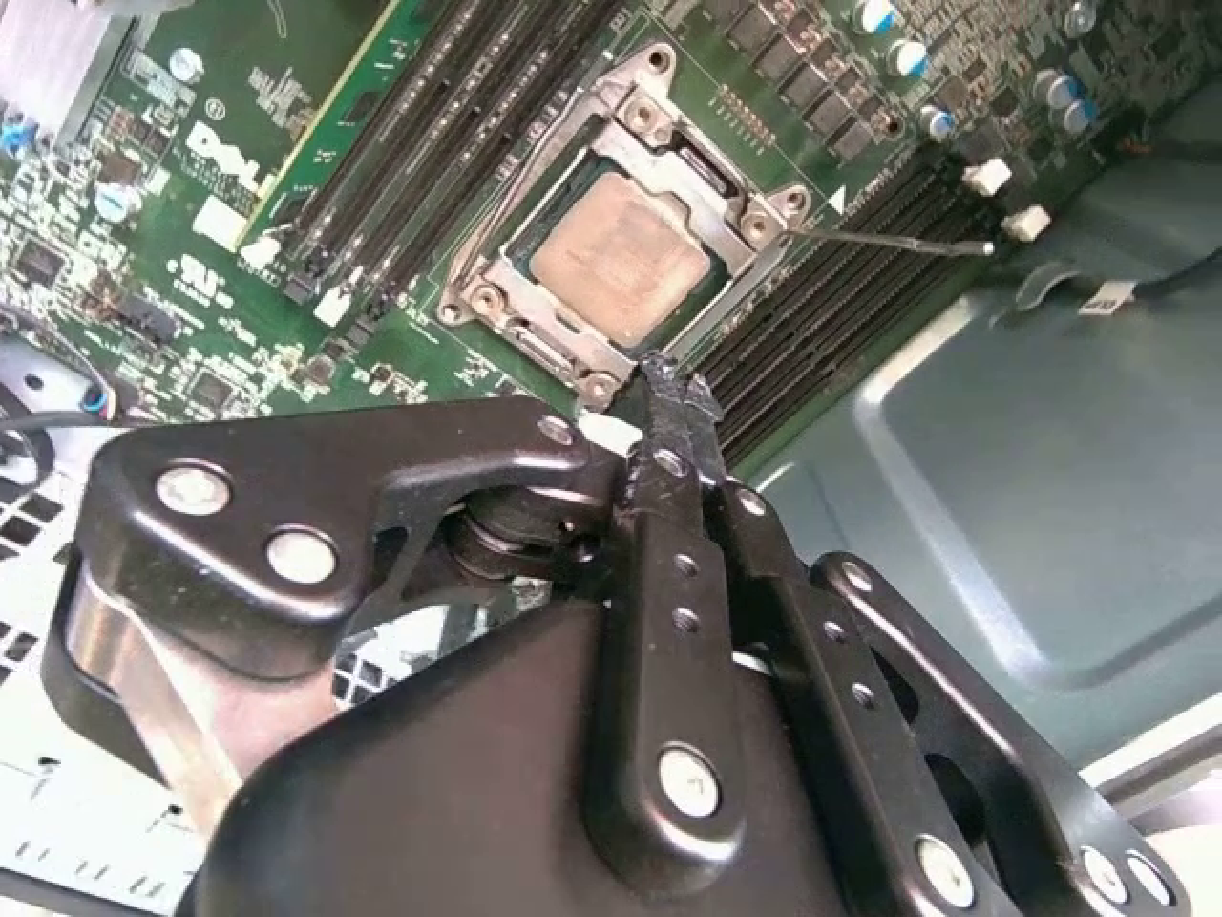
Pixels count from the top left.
Relative to the camera, the cpu chip sits at a depth of 22.1 centimeters.
The cpu chip measures 4.4 centimeters across.
